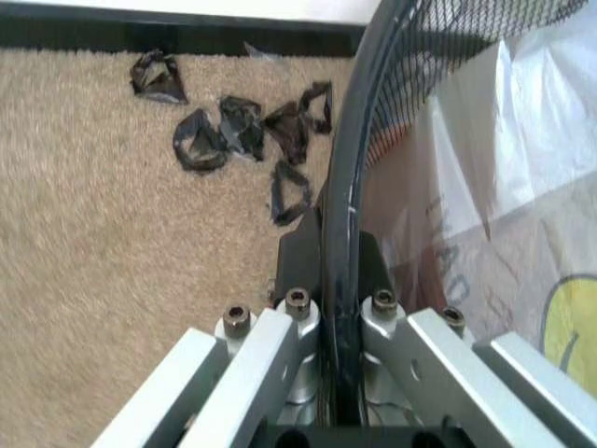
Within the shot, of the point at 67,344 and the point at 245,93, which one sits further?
the point at 245,93

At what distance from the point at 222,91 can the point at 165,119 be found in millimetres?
77

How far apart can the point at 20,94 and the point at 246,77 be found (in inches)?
9.83

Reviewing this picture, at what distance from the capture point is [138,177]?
350 millimetres

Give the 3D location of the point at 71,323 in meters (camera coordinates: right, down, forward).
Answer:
(-0.229, 0.072, 0.306)

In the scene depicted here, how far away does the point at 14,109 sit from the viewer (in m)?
0.320

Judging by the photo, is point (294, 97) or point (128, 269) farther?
point (294, 97)

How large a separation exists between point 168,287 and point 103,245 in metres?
0.076

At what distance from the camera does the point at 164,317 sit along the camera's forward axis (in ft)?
1.094

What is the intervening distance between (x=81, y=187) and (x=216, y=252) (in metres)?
0.155

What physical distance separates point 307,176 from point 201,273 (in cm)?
17.0

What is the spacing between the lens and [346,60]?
0.469 meters

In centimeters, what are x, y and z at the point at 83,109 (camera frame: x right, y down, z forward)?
(-24.2, -10.1, 34.1)

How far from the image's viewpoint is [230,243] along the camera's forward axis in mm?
377

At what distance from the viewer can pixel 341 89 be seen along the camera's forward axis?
1.510 ft

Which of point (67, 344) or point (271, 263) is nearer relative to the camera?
point (67, 344)

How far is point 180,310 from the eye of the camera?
0.341 m

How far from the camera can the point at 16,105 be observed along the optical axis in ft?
1.053

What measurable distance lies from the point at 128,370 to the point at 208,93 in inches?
10.22

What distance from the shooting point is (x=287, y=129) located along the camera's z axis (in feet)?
1.375

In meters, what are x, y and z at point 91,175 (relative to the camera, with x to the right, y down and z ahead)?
(-0.228, -0.044, 0.335)
